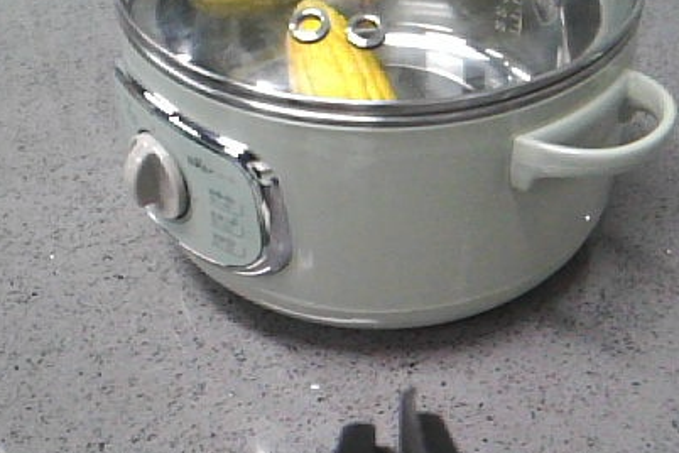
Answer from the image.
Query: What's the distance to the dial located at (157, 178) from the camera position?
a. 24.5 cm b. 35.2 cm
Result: b. 35.2 cm
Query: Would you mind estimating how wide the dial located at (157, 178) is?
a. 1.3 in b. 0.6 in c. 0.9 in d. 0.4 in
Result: a. 1.3 in
